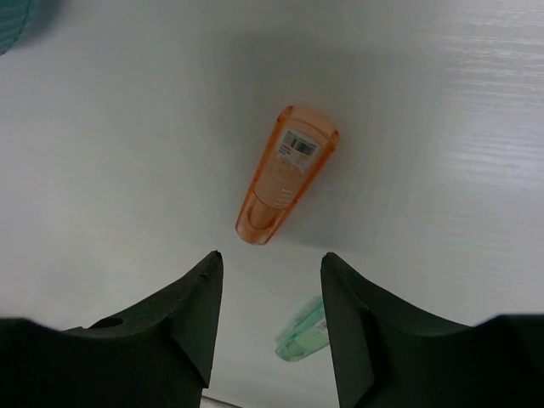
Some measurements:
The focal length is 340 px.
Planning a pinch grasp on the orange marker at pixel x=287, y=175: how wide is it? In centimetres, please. I'd put it at 2.5 cm.
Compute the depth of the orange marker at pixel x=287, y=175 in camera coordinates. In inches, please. 5.8 in from the camera.
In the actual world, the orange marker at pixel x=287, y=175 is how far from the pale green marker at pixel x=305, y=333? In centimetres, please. Estimated: 12.8 cm.
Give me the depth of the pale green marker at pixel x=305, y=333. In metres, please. Somewhere near 0.227 m.
